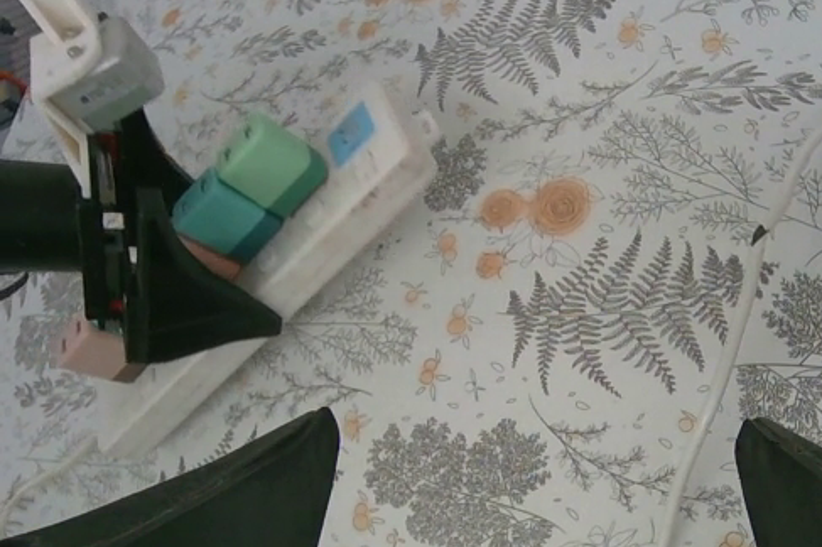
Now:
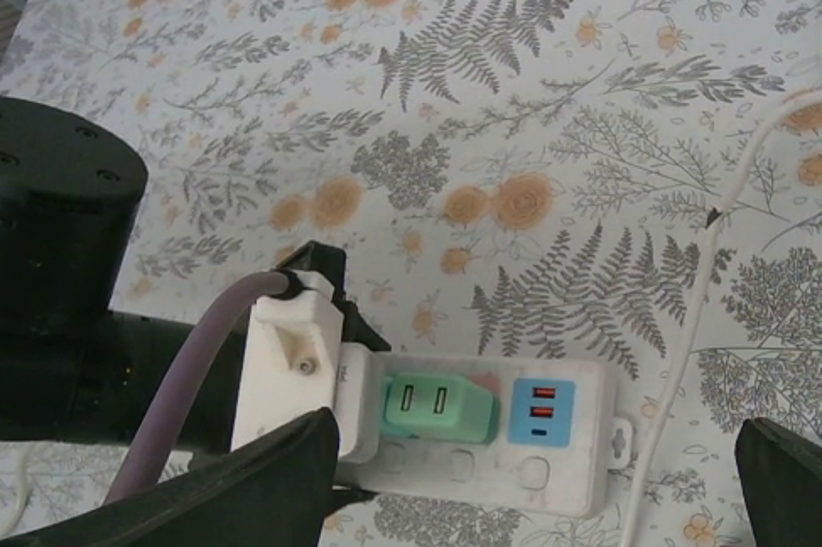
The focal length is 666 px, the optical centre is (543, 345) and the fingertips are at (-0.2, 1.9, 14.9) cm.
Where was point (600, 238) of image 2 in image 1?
[638, 247]
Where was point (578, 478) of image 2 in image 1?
[611, 490]
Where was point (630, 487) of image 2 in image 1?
[665, 501]
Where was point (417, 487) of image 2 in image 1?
[450, 492]
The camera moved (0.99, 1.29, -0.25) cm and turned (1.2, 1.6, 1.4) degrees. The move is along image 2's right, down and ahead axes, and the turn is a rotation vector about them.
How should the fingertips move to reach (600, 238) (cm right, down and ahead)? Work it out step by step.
In image 1: (638, 247)
Lens distortion: small
Without the rotation = (638, 247) rotated by (-1.2, -1.6, -1.4) degrees = (617, 259)
Shift in y = 259 - 238 = 21 px
Pixels from centre = 259 - 345 = -86 px
Depth = (focal length * move down - pixels from centre * move ahead) / shift = (666 * 1.29 - (-86) * (-0.25)) / 21 = (859.14 - 21.5) / 21 = 837.64 / 21 = 39.9 cm
Right of the camera = (x - centre x) * depth / focal length = (600 - 543) * 39.9 / 666 = 3.4 cm
Down from the camera = (y - centre y) * depth / focal length = (238 - 345) * 39.9 / 666 = -6.4 cm
Offset = (right, down, depth) - fingertips = (3.4, -6.4, 39.9) - (-0.2, 1.9, 14.9) = (3.6, -8.3, 25.0) cm
Between the fingers? no
